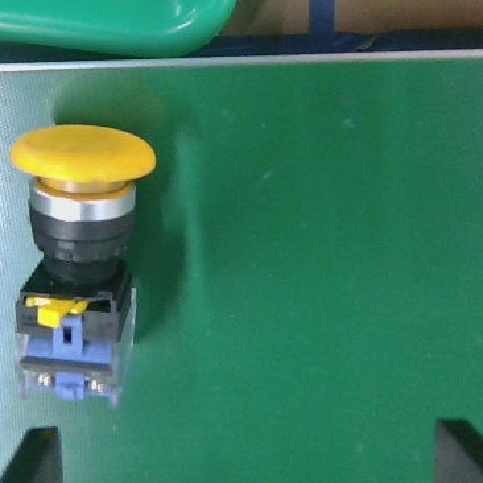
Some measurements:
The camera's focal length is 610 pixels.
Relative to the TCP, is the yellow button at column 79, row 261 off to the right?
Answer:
nope
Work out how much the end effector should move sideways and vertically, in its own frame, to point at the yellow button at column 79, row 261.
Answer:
44 mm left / 44 mm up
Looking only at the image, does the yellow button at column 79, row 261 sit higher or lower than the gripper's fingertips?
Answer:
higher
